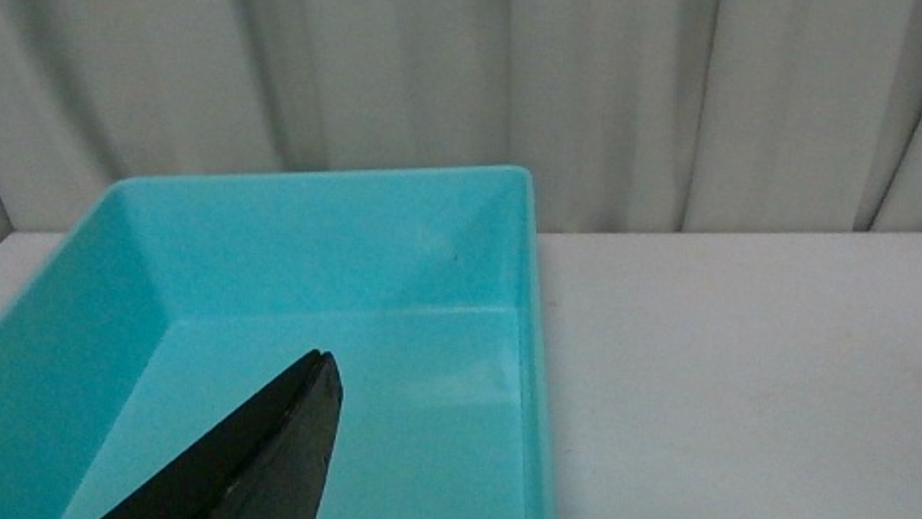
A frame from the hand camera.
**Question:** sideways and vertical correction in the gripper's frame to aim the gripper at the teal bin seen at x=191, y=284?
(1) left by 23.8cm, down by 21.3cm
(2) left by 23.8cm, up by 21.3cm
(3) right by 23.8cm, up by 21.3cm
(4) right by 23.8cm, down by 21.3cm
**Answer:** (1) left by 23.8cm, down by 21.3cm

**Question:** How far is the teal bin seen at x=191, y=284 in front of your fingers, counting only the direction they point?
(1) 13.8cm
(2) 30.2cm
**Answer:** (2) 30.2cm

